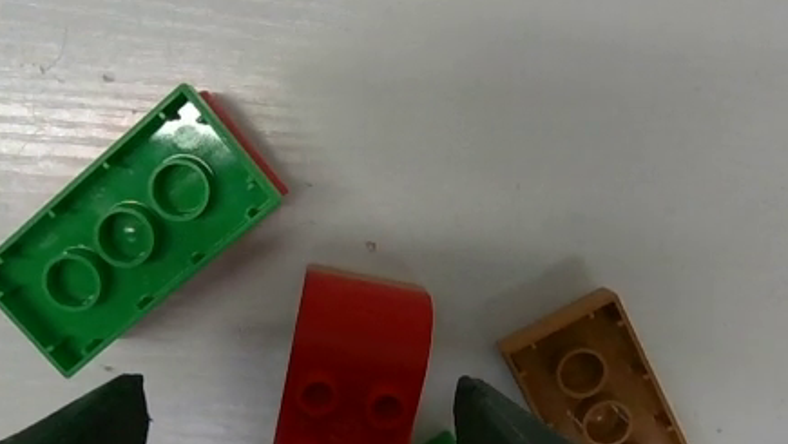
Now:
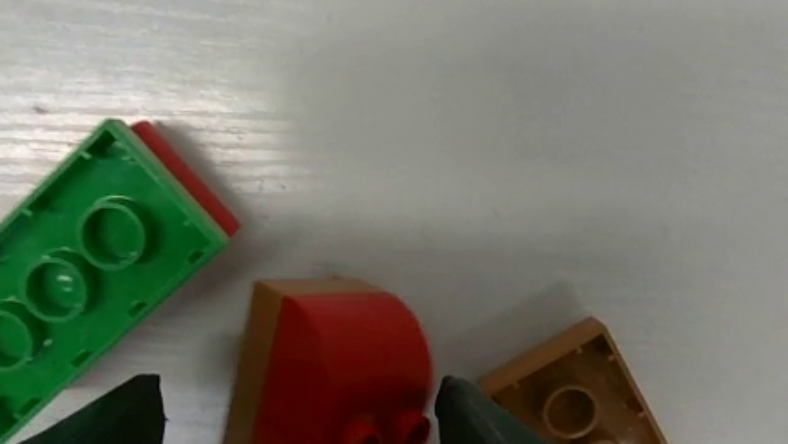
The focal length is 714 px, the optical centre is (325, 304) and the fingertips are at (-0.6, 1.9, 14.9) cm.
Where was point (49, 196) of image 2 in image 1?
[123, 152]
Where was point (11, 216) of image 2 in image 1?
[91, 168]
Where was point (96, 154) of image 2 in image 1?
[170, 115]
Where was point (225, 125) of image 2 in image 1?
[276, 100]
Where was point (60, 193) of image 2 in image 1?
[133, 149]
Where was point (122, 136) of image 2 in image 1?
[194, 98]
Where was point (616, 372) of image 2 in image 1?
[625, 337]
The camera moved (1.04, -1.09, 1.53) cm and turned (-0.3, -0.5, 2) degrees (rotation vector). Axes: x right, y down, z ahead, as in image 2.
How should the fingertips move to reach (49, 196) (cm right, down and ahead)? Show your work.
Same point in image 1: (123, 152)
Lens distortion: small
Corrected for the turn = (123, 152) rotated by (0.3, 0.5, -2) degrees = (124, 155)
Parallax in x = 124 - 49 = 75 px
Pixels from centre = 124 - 325 = -201 px
Depth = (focal length * move right - pixels from centre * move ahead) / parallax = (714 * 1.04 - (-201) * 1.53) / 75 = (742.56 - (-307.53)) / 75 = 1050.09 / 75 = 14.0 cm
Right of the camera = (x - centre x) * depth / focal length = (49 - 325) * 14.0 / 714 = -5.4 cm
Down from the camera = (y - centre y) * depth / focal length = (196 - 304) * 14.0 / 714 = -2.1 cm
Offset = (right, down, depth) - fingertips = (-5.4, -2.1, 14.0) - (-0.6, 1.9, 14.9) = (-4.8, -4.0, -0.9) cm
Between the fingers? no
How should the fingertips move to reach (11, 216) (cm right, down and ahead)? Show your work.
Same point in image 1: (91, 168)
Lens distortion: small
Corrected for the turn = (91, 168) rotated by (0.3, 0.5, -2) degrees = (93, 173)
Parallax in x = 93 - 11 = 82 px
Pixels from centre = 93 - 325 = -232 px
Depth = (focal length * move right - pixels from centre * move ahead) / parallax = (714 * 1.04 - (-232) * 1.53) / 82 = (742.56 - (-354.96)) / 82 = 1097.52 / 82 = 13.4 cm
Right of the camera = (x - centre x) * depth / focal length = (11 - 325) * 13.4 / 714 = -5.9 cm
Down from the camera = (y - centre y) * depth / focal length = (216 - 304) * 13.4 / 714 = -1.7 cm
Offset = (right, down, depth) - fingertips = (-5.9, -1.7, 13.4) - (-0.6, 1.9, 14.9) = (-5.3, -3.6, -1.5) cm
Between the fingers? no
